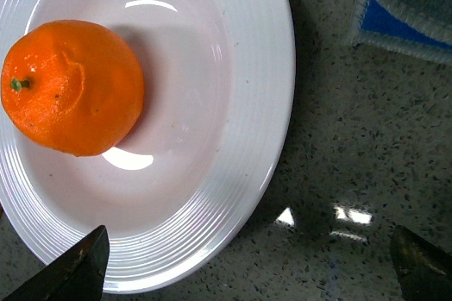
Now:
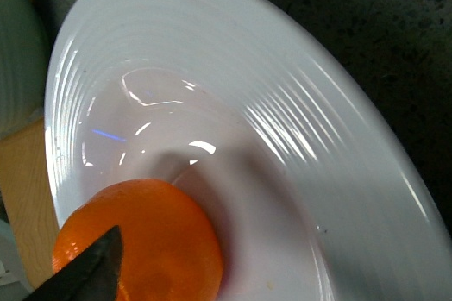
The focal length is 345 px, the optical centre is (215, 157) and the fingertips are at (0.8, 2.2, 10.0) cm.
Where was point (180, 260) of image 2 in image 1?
[123, 79]
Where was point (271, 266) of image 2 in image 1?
[180, 109]
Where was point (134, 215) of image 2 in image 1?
[99, 36]
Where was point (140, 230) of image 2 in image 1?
[101, 46]
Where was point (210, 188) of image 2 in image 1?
[151, 51]
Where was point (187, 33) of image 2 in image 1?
out of view
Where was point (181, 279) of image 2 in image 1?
[120, 90]
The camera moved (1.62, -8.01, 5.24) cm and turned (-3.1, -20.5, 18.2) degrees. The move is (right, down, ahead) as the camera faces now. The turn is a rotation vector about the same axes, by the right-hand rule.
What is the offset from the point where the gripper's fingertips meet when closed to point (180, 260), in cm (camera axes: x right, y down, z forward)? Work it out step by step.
Same point in image 1: (123, 79)
Lens distortion: small
With the camera's turn undone = (123, 79) rotated by (3.1, 20.5, -18.2) degrees = (224, 76)
Disparity in y = 76 - 260 = -184 px
Pixels from centre = 76 - 157 = -81 px
Depth = (focal length * move down - pixels from centre * move ahead) / disparity = (345 * (-8.01) - (-81) * 5.24) / (-184) = (-2763.45 - (-424.44)) / (-184) = -2339.01 / (-184) = 12.7 cm
Right of the camera = (x - centre x) * depth / focal length = (180 - 215) * 12.7 / 345 = -1.3 cm
Down from the camera = (y - centre y) * depth / focal length = (260 - 157) * 12.7 / 345 = 3.8 cm
Offset = (right, down, depth) - fingertips = (-1.3, 3.8, 12.7) - (0.8, 2.2, 10.0) = (-2.1, 1.6, 2.7) cm
Between the fingers? no
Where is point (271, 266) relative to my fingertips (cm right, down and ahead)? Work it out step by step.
Same point in image 1: (180, 109)
Lens distortion: small
With the camera's turn undone = (180, 109) rotated by (3.1, 20.5, -18.2) degrees = (287, 83)
Disparity in y = 83 - 266 = -183 px
Pixels from centre = 83 - 157 = -74 px
Depth = (focal length * move down - pixels from centre * move ahead) / disparity = (345 * (-8.01) - (-74) * 5.24) / (-183) = (-2763.45 - (-387.76)) / (-183) = -2375.69 / (-183) = 13.0 cm
Right of the camera = (x - centre x) * depth / focal length = (271 - 215) * 13.0 / 345 = 2.1 cm
Down from the camera = (y - centre y) * depth / focal length = (266 - 157) * 13.0 / 345 = 4.1 cm
Offset = (right, down, depth) - fingertips = (2.1, 4.1, 13.0) - (0.8, 2.2, 10.0) = (1.3, 1.9, 3.0) cm
Between the fingers? no
